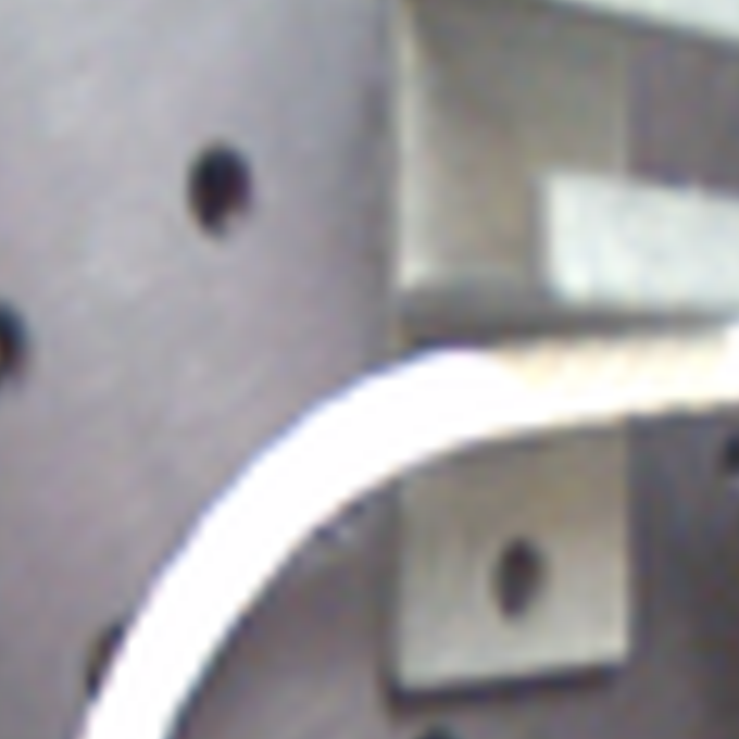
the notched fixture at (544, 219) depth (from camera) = 0.11 m
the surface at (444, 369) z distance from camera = 0.13 m
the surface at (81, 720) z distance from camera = 0.12 m
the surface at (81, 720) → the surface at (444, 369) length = 0.04 m
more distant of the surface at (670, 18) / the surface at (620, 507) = the surface at (620, 507)
